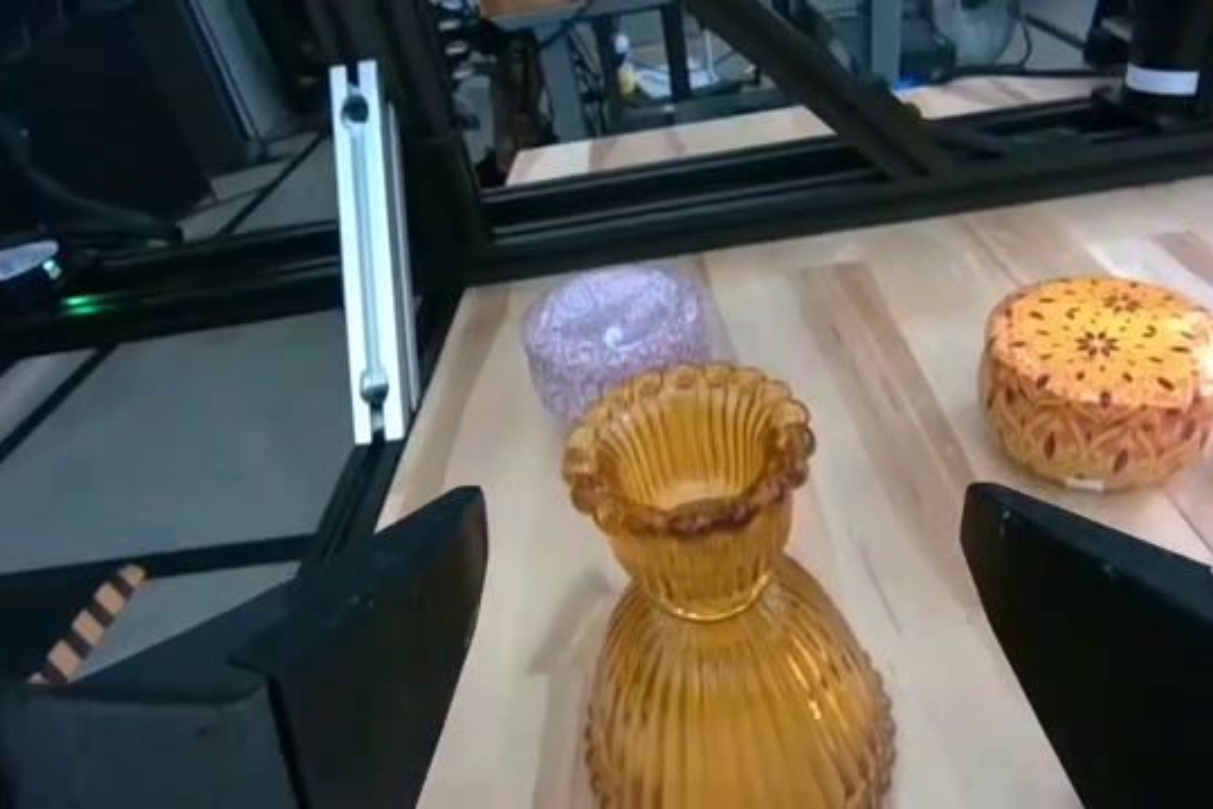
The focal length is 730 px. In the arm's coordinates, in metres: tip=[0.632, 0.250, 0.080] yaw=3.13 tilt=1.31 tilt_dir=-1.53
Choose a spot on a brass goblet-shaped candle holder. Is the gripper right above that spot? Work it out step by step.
Brass goblet-shaped candle holder: at (740, 711)
Where the gripper would land: (748, 552)
Offset right in the picture ≈ -0.008 m
Offset up in the picture ≈ -0.003 m
Picture right, in the arm's axes = (cos(yaw), sin(yaw)) = (cos(3.13), sin(3.13)) = (-1.000, 0.012)
Picture up, in the arm's axes = (-sin(yaw), cos(yaw)) = (-0.012, -1.000)
Move = offset right × picture right + offset up × picture up = -0.008 × (-1.000, 0.012) + (-0.003) × (-0.012, -1.000) = (0.008, 0.003) m
New position = tip + move = (0.632, 0.250) + (0.008, 0.003) = (0.640, 0.253) m
Distance to move = √(0.008² + 0.003²) = 0.009 m
Lined up (within 0.02 m)? 0.009 < 0.02, so yes
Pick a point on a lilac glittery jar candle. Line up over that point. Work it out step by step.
Lilac glittery jar candle: at (616, 324)
Where the gripper would land: (748, 552)
Offset right in the picture ≈ -0.037 m
Offset up in the picture ≈ 0.130 m
Picture right, in the arm's axes = (cos(yaw), sin(yaw)) = (cos(3.13), sin(3.13)) = (-1.000, 0.012)
Picture up, in the arm's axes = (-sin(yaw), cos(yaw)) = (-0.012, -1.000)
Move = offset right × picture right + offset up × picture up = -0.037 × (-1.000, 0.012) + 0.130 × (-0.012, -1.000) = (0.035, -0.130) m
New position = tip + move = (0.632, 0.250) + (0.035, -0.130) = (0.667, 0.120) m
Distance to move = √(0.035² + (-0.130)²) = 0.135 m
Lined up before the move (within 0.02 m)? 0.135 ≥ 0.02, so no
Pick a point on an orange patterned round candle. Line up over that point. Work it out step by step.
Orange patterned round candle: at (1110, 358)
Where the gripper would land: (748, 552)
Offset right in the picture ≈ 0.095 m
Offset up in the picture ≈ 0.080 m
Picture right, in the arm's axes = (cos(yaw), sin(yaw)) = (cos(3.13), sin(3.13)) = (-1.000, 0.012)
Picture up, in the arm's axes = (-sin(yaw), cos(yaw)) = (-0.012, -1.000)
Move = offset right × picture right + offset up × picture up = 0.095 × (-1.000, 0.012) + 0.080 × (-0.012, -1.000) = (-0.096, -0.079) m
New position = tip + move = (0.632, 0.250) + (-0.096, -0.079) = (0.536, 0.171) m
Distance to move = √((-0.096)² + (-0.079)²) = 0.124 m
Lined up before the move (within 0.02 m)? 0.124 ≥ 0.02, so no
